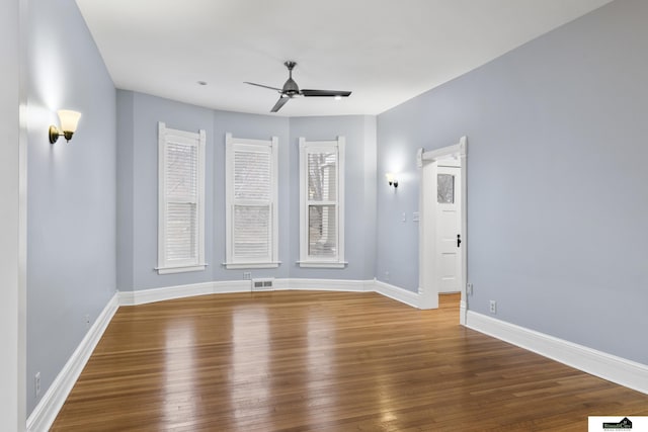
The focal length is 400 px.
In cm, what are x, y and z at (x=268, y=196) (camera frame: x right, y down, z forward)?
(-98, -34, 708)

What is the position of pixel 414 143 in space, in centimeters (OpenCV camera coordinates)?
(135, -109, 593)

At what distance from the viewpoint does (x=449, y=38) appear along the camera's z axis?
3938 mm

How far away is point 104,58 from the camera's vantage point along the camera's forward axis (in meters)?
4.54

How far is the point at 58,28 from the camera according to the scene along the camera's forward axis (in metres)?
2.86

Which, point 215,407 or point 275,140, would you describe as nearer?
point 215,407

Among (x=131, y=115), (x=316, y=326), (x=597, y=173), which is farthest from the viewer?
(x=131, y=115)

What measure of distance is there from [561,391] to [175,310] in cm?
460

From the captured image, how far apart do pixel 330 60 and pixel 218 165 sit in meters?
3.09

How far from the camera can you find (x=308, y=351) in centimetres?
384

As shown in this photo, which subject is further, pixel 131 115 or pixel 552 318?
pixel 131 115

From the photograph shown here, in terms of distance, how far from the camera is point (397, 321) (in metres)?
5.05

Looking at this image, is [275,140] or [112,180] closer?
[112,180]

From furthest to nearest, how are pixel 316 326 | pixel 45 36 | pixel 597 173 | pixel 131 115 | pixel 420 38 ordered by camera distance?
pixel 131 115 > pixel 316 326 > pixel 420 38 > pixel 597 173 > pixel 45 36

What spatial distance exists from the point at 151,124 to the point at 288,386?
4.64m

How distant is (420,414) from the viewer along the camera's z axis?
2.63 metres

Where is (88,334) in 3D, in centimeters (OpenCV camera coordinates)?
(-221, 111, 374)

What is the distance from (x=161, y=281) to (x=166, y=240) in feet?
2.11

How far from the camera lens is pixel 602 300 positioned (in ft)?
10.9

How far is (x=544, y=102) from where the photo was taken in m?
3.85

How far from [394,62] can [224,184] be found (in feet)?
11.8

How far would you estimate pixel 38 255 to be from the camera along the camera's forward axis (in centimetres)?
240

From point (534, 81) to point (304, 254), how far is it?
176 inches
